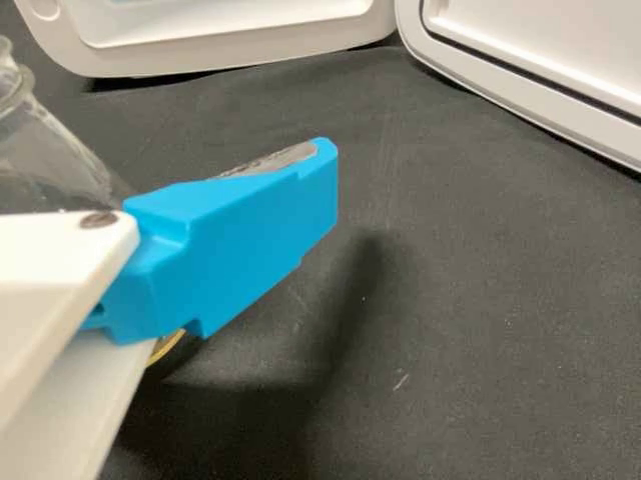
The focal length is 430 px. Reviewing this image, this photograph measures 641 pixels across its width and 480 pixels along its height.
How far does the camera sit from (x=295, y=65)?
0.336 meters

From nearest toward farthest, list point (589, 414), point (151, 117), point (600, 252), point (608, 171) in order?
point (589, 414) < point (600, 252) < point (608, 171) < point (151, 117)

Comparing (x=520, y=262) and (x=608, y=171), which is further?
(x=608, y=171)

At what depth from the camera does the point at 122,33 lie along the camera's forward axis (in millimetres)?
334

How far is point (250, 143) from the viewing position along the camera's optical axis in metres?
0.279

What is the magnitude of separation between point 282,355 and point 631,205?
7.13 inches

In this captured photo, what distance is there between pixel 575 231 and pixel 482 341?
0.257ft

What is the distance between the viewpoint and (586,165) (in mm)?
235

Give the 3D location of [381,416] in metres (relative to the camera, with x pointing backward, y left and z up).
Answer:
(-0.157, -0.023, -0.063)

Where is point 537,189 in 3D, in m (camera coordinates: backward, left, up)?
(-0.226, -0.114, 0.026)

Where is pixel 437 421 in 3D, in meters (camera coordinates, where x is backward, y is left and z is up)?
(-0.154, -0.042, -0.064)

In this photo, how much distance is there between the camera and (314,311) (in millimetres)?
189

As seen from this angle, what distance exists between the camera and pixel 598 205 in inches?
8.47

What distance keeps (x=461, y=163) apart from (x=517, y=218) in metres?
0.048

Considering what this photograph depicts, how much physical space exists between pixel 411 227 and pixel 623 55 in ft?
0.410

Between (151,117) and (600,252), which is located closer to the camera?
(600,252)

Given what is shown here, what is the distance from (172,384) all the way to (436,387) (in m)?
0.101

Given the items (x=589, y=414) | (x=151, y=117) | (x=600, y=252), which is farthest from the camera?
(x=151, y=117)

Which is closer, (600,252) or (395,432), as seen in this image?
(395,432)

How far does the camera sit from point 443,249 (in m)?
0.206

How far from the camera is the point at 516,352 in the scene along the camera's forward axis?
0.554 feet

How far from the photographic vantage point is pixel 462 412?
6.13 inches

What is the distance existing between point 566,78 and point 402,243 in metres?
0.124
